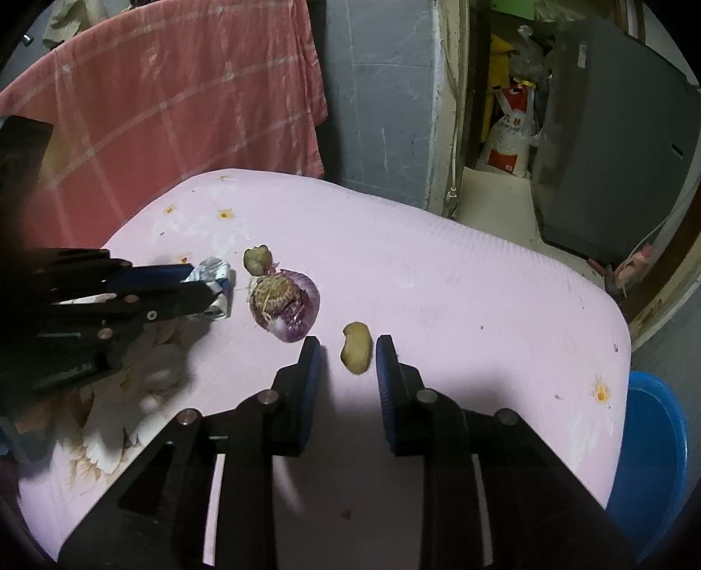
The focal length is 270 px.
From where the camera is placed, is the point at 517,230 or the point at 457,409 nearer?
the point at 457,409

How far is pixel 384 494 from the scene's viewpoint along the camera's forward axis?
0.078 metres

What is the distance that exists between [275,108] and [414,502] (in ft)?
1.556

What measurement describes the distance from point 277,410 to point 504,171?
147.6cm

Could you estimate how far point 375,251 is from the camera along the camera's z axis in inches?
6.39

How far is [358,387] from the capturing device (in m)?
0.110

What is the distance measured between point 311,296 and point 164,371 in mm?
96

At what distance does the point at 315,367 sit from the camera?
0.102 metres

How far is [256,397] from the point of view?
0.249 ft

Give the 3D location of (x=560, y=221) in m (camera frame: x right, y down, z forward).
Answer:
(0.762, -0.199, 0.712)

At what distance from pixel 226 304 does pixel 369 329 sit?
83mm

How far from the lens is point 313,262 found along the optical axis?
0.161 m

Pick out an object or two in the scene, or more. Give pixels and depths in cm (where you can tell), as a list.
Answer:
- pink checked cloth (174, 110): 22.8 cm
- blue basin (652, 460)
- sack (508, 135): 100.4 cm

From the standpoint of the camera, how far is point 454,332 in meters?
0.120

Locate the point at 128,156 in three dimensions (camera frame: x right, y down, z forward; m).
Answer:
(-0.247, -0.139, 0.208)

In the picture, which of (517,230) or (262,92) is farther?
(517,230)

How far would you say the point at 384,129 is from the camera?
19.45 inches

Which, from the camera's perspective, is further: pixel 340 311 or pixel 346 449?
pixel 340 311
